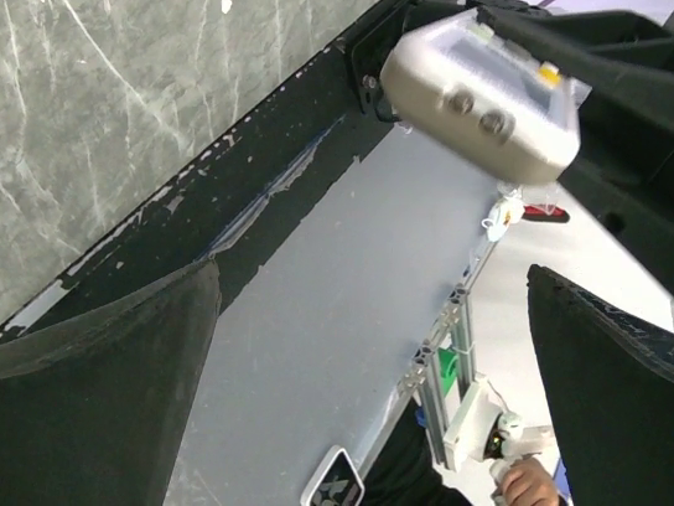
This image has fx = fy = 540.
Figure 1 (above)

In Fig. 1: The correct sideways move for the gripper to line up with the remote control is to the right.
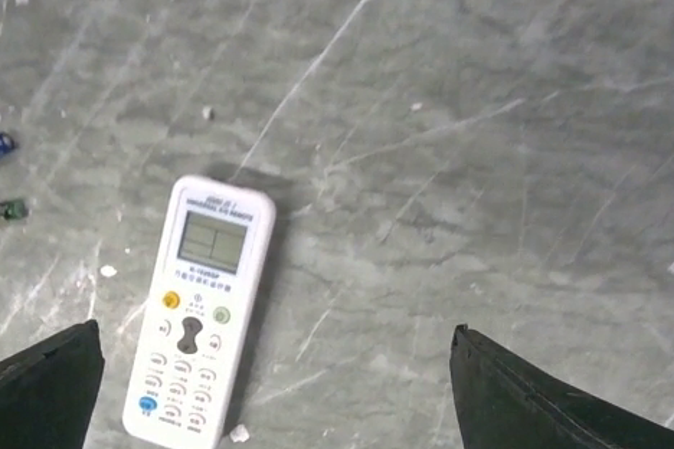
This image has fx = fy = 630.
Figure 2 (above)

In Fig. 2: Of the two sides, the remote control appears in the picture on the left.
